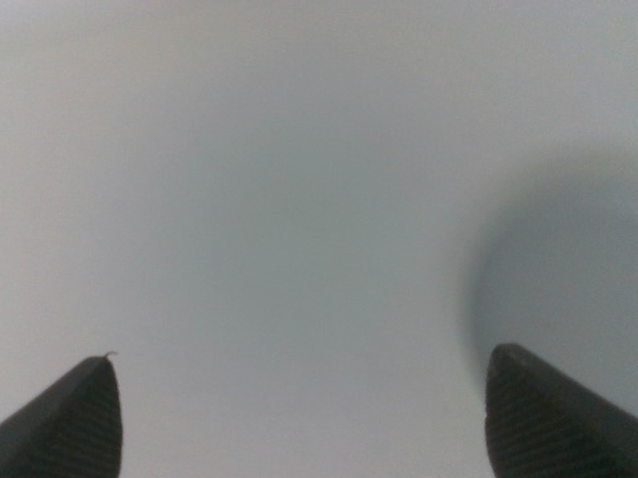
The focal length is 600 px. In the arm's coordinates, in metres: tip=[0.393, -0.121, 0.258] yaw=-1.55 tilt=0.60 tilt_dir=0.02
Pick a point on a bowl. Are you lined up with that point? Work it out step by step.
Bowl: pixel (605, 292)
Going straight down, the gripper lands at: (298, 385)
Offset right in the picture ≈ 0.186 m
Offset up in the picture ≈ 0.051 m
Picture right, in the arm's axes = (cos(yaw), sin(yaw)) = (cos(-1.55), sin(-1.55)) = (0.021, -1.000)
Picture up, in the arm's axes = (-sin(yaw), cos(yaw)) = (1.000, 0.021)
Move = offset right · picture right + offset up · picture up = 0.186 · (0.021, -1.000) + 0.051 · (1.000, 0.021) = (0.055, -0.185) m
Target = tip + move = (0.393, -0.121) + (0.055, -0.185) = (0.448, -0.306) m
Distance to move = √(0.055² + (-0.185)²) = 0.193 m
Lined up (within 0.02 m)? 0.193 ≥ 0.02, so no
